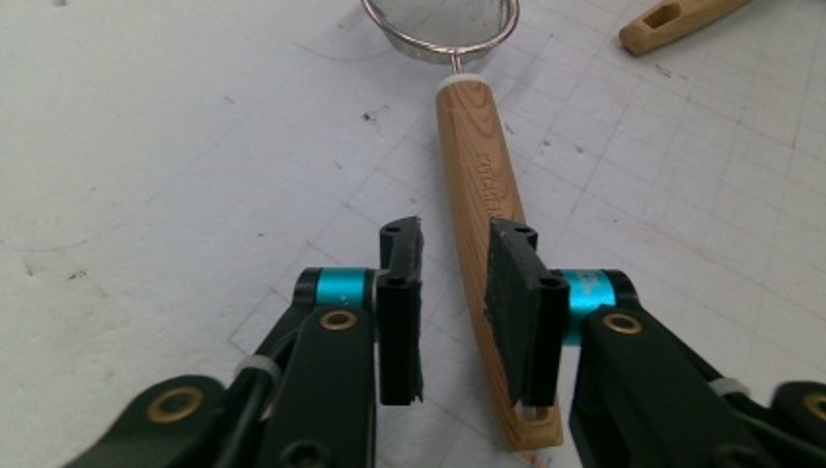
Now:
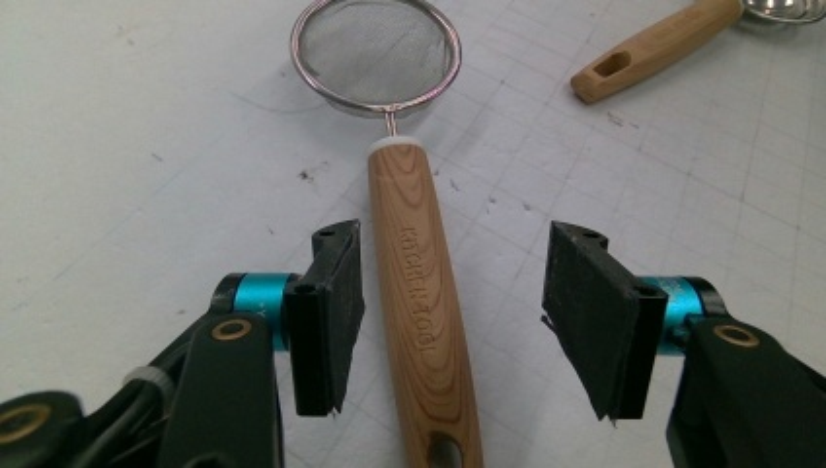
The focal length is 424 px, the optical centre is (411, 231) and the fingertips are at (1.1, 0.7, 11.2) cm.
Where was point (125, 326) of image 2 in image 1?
[211, 246]
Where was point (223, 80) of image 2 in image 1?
[284, 32]
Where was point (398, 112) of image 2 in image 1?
[462, 56]
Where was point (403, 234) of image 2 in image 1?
[478, 159]
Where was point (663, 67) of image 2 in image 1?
[711, 21]
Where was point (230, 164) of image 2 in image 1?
[296, 107]
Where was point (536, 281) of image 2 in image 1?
[590, 216]
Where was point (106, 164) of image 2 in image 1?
[182, 105]
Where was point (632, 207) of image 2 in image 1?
[682, 152]
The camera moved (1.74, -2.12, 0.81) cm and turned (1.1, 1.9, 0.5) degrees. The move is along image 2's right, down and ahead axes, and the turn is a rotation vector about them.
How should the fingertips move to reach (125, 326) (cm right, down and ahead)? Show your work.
Same point in image 1: (211, 246)
Lens distortion: small
Corrected for the turn = (211, 246) rotated by (-1.1, -1.9, -0.5) degrees = (194, 256)
Disparity in y = 256 - 326 = -70 px
Pixels from centre = 256 - 231 = 25 px
Depth = (focal length * move down - pixels from centre * move ahead) / disparity = (424 * (-2.12) - 25 * 0.81) / (-70) = (-898.88 - 20.25) / (-70) = -919.13 / (-70) = 13.1 cm
Right of the camera = (x - centre x) * depth / focal length = (125 - 411) * 13.1 / 424 = -8.8 cm
Down from the camera = (y - centre y) * depth / focal length = (326 - 231) * 13.1 / 424 = 2.9 cm
Offset = (right, down, depth) - fingertips = (-8.8, 2.9, 13.1) - (1.1, 0.7, 11.2) = (-9.9, 2.2, 1.9) cm
Between the fingers? no
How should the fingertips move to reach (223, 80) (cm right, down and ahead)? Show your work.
Same point in image 1: (284, 32)
Lens distortion: small
Corrected for the turn = (284, 32) rotated by (-1.1, -1.9, -0.5) degrees = (268, 41)
Disparity in x = 268 - 223 = 45 px
Pixels from centre = 268 - 411 = -143 px
Depth = (focal length * move right - pixels from centre * move ahead) / disparity = (424 * 1.74 - (-143) * 0.81) / 45 = (737.76 - (-115.83)) / 45 = 853.59 / 45 = 19.0 cm
Right of the camera = (x - centre x) * depth / focal length = (223 - 411) * 19.0 / 424 = -8.4 cm
Down from the camera = (y - centre y) * depth / focal length = (80 - 231) * 19.0 / 424 = -6.8 cm
Offset = (right, down, depth) - fingertips = (-8.4, -6.8, 19.0) - (1.1, 0.7, 11.2) = (-9.5, -7.5, 7.8) cm
Between the fingers? no
